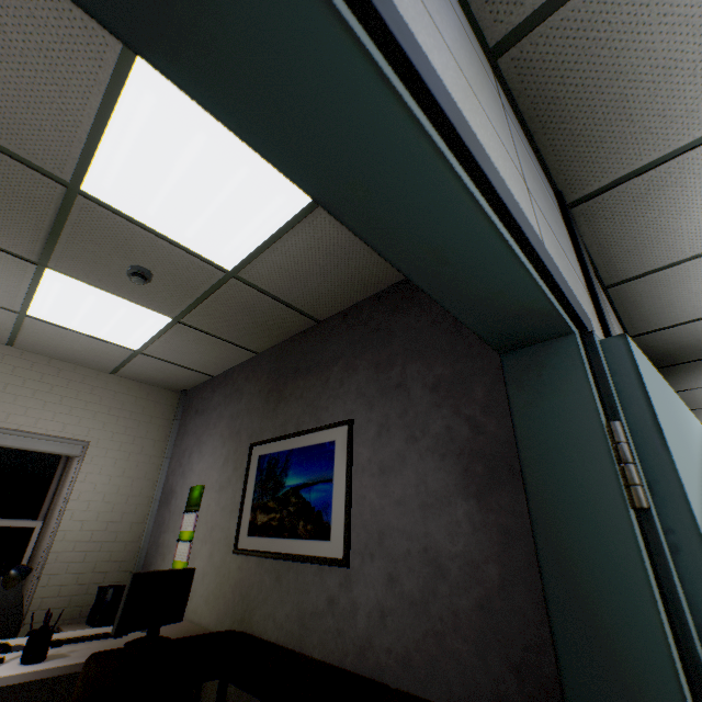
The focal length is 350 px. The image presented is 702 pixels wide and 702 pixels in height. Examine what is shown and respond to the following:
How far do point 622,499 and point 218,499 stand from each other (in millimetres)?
3373

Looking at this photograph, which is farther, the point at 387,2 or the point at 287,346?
the point at 287,346

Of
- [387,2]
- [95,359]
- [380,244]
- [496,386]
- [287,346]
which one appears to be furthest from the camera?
[95,359]

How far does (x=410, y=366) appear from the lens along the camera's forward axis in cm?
229

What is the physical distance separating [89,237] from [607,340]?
292cm

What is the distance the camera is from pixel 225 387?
162 inches

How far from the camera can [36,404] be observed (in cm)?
391

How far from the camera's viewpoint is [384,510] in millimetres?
2049

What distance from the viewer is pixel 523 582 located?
146 cm

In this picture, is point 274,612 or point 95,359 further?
point 95,359

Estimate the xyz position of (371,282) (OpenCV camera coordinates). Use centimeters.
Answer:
(16, -53, 270)

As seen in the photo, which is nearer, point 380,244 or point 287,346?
point 380,244

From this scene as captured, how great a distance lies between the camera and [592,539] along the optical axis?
755 millimetres

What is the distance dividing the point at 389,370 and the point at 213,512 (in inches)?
90.7

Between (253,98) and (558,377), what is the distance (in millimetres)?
904

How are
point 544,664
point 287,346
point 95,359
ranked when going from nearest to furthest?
1. point 544,664
2. point 287,346
3. point 95,359

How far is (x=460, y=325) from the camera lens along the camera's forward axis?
2.14m

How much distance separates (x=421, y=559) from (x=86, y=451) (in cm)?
413

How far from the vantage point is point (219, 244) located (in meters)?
2.38

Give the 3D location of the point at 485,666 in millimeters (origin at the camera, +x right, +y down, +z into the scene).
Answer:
(557, 1307, 1455)

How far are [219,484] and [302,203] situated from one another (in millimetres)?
2755

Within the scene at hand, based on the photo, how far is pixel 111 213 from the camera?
2.17 metres

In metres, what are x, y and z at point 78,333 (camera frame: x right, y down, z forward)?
(-2.77, -0.17, 3.57)
